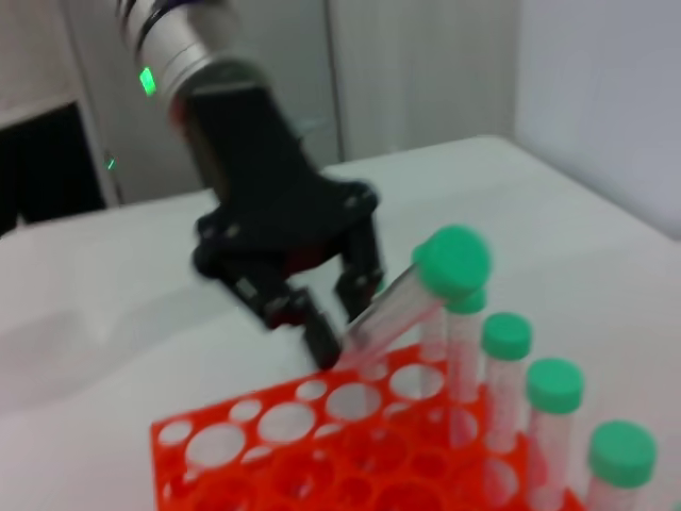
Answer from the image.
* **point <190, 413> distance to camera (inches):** 14
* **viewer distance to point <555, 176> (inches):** 29
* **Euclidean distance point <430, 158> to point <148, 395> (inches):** 19
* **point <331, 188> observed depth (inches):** 12
